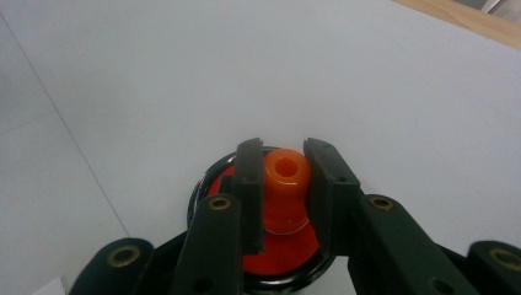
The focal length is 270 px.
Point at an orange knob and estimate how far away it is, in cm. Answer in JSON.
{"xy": [286, 165], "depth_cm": 9.6}
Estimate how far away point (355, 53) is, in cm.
20.8
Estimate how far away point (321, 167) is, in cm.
8.2
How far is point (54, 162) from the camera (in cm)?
14.6
